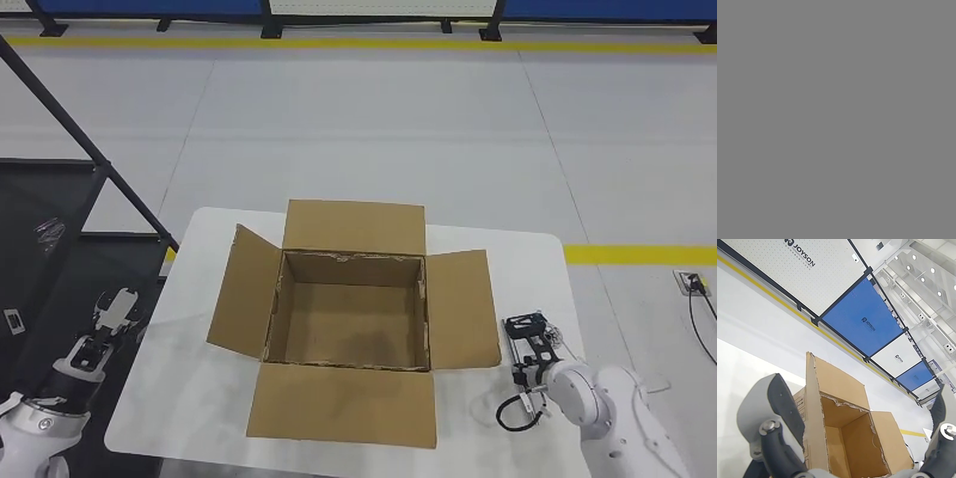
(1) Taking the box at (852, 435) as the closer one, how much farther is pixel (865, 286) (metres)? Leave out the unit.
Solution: 1.81
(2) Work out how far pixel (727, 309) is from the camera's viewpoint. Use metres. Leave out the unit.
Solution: 1.53
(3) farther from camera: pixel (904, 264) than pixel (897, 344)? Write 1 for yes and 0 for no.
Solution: 1
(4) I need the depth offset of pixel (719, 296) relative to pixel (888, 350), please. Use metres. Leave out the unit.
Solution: -1.86
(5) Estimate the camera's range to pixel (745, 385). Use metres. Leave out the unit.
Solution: 0.49
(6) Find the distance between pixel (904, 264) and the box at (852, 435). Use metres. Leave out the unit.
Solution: 8.49
